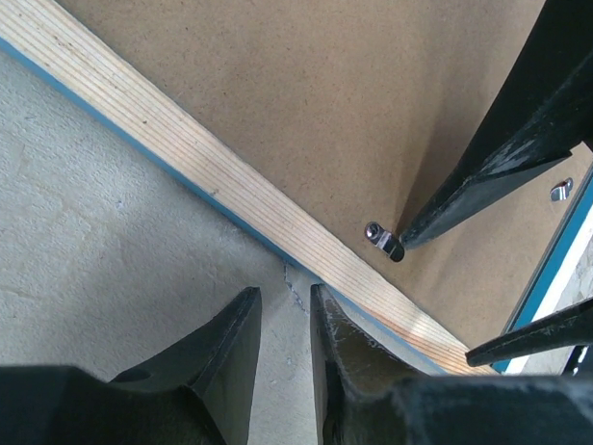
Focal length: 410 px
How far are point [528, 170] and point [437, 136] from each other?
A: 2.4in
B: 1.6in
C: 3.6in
B: 1.6in
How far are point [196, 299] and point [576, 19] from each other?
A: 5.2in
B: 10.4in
A: 5.2in
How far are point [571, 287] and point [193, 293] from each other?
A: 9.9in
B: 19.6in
A: 9.9in
